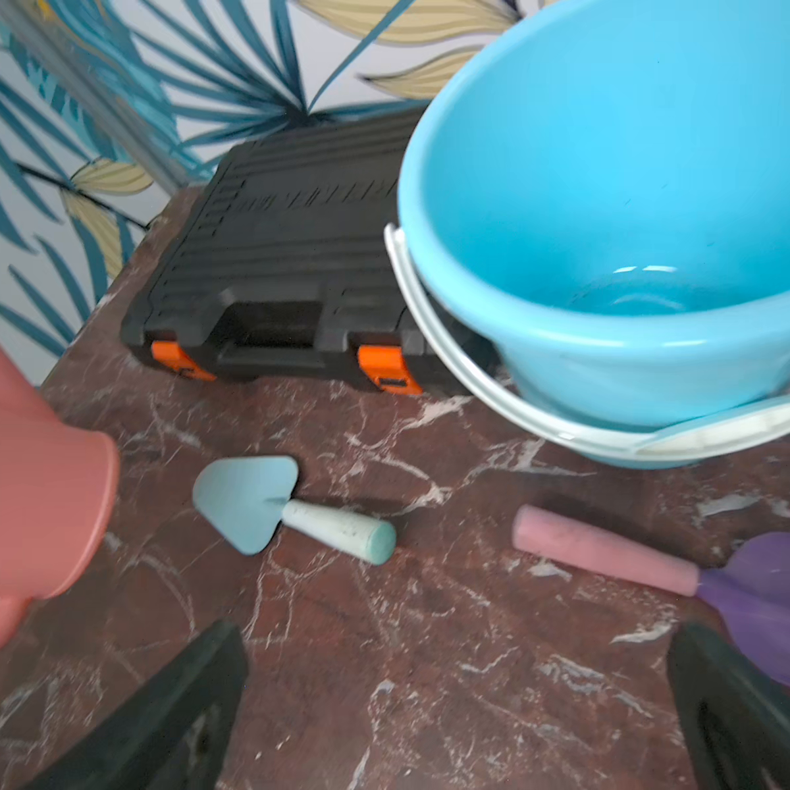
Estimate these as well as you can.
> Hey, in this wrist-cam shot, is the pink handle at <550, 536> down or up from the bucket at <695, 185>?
Down.
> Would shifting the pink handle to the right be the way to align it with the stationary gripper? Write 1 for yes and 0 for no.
0
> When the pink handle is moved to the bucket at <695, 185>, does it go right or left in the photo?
Right.
